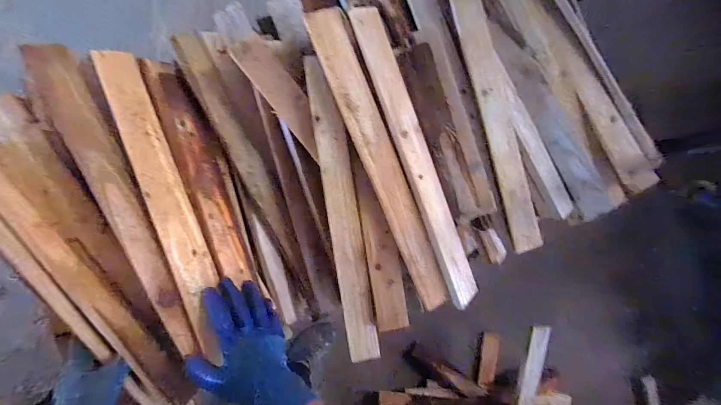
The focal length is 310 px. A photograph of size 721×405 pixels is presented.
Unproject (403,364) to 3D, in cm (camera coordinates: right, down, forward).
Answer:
(13.1, 49.4, 94.4)

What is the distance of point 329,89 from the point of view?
0.46m

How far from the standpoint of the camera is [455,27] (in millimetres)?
523

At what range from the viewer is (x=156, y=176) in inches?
17.62

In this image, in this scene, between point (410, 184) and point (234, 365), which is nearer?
point (234, 365)

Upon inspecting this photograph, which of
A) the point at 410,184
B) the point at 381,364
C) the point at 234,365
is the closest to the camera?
the point at 234,365

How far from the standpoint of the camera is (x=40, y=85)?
1.391ft

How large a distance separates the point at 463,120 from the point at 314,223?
31.4 cm

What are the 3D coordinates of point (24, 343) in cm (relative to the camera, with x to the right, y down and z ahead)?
(-95.1, 39.9, 87.7)

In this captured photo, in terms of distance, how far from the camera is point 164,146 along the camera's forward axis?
469mm

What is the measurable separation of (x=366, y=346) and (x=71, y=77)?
1.979ft

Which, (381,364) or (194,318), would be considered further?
(381,364)

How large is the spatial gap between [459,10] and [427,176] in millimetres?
292

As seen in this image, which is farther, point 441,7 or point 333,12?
point 441,7

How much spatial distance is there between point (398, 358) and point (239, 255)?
2.229 ft

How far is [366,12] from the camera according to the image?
450 millimetres

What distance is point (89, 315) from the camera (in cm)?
42.4

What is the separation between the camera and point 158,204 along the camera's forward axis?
1.444ft

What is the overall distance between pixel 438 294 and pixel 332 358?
0.53 meters

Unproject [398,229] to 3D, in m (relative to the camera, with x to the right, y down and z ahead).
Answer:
(0.061, 0.044, 0.497)

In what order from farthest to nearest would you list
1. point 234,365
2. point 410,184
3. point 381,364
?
point 381,364 > point 410,184 > point 234,365

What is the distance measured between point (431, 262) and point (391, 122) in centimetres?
23.4

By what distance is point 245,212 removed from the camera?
0.56 m
